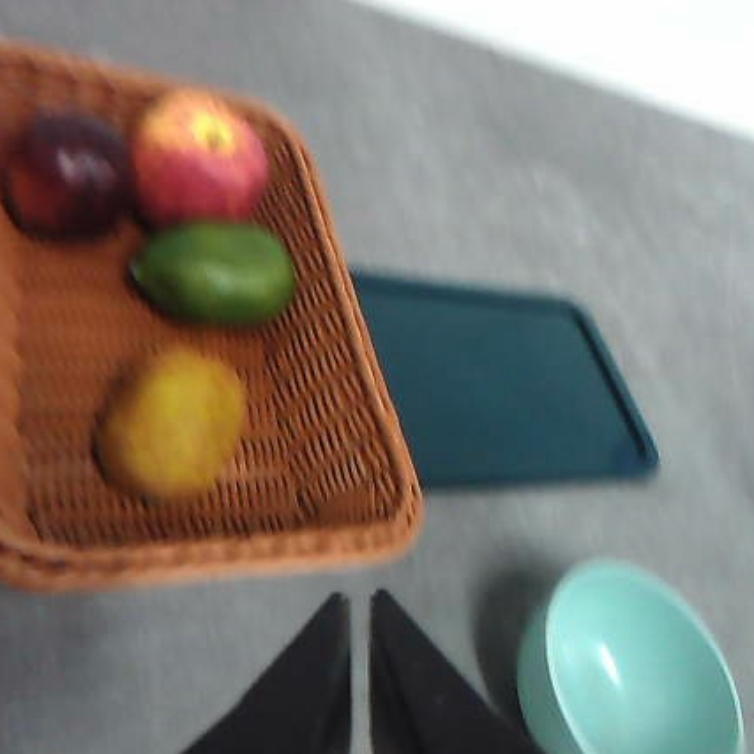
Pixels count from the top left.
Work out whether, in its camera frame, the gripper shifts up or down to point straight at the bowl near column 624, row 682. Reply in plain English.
Down, in the camera frame.
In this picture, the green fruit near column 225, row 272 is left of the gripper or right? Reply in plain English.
Left, judging by the image.
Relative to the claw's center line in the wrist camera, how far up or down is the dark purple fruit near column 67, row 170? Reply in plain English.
0.050 meters up in the wrist view.
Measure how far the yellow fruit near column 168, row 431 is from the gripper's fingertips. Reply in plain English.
Estimated at 0.230 meters.
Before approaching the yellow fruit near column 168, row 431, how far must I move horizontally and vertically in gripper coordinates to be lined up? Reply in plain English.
The alignment correction needed for the yellow fruit near column 168, row 431 in the gripper frame is 0.082 meters to the left and 0.050 meters down.
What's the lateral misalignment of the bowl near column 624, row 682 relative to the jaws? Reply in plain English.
Roughly 0.142 meters to the right for the bowl near column 624, row 682.
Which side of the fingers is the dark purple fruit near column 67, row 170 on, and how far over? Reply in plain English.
0.138 meters to the left.
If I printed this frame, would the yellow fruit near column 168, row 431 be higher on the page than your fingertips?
Yes.
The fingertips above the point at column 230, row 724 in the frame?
Yes.
